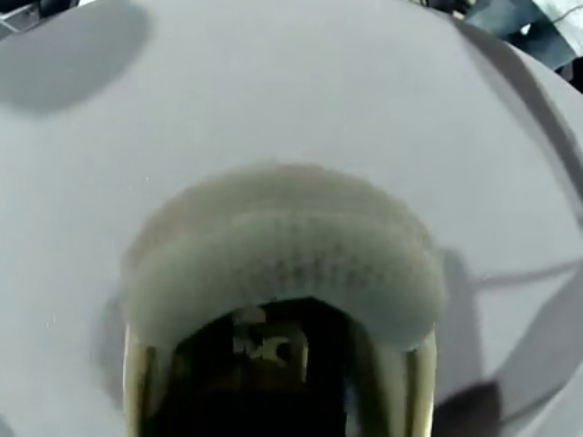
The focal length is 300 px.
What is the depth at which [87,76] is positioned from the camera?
156 mm

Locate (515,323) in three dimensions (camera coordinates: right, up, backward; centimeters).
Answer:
(16.7, -6.9, -16.2)

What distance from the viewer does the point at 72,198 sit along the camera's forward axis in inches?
5.36

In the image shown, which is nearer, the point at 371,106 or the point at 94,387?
the point at 94,387

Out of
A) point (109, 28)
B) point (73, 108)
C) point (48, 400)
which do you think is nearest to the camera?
point (48, 400)

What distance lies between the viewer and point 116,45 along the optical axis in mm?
166

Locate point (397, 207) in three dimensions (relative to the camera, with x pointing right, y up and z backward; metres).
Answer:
(0.060, 0.007, -0.161)

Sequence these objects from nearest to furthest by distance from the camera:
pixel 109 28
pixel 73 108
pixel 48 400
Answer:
pixel 48 400, pixel 73 108, pixel 109 28

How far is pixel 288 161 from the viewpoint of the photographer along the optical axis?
0.160 m

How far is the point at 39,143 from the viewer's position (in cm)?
14.0

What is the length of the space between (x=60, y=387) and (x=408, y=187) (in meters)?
0.238

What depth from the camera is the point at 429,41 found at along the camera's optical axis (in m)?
0.214

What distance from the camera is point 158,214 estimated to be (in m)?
0.142

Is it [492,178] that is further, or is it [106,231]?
[492,178]

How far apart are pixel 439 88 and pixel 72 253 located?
27.5cm

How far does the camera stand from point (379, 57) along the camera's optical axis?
0.636 feet

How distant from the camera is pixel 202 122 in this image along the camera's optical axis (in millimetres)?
158

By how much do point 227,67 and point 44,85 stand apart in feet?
0.479

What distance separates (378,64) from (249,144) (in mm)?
119

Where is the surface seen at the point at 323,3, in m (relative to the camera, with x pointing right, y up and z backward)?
(0.031, 0.186, -0.204)

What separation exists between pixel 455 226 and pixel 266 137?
127 millimetres

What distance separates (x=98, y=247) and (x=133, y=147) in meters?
0.060
